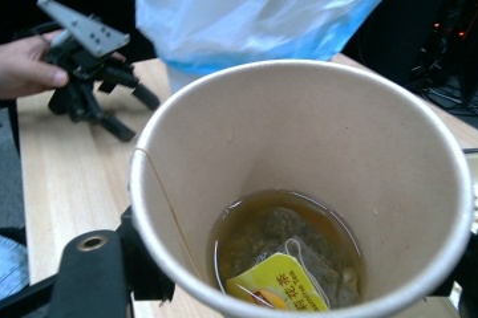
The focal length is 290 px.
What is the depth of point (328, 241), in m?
0.131
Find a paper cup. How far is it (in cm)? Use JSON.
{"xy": [295, 179], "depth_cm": 14.8}
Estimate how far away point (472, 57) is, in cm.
166.0
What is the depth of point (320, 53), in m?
0.235
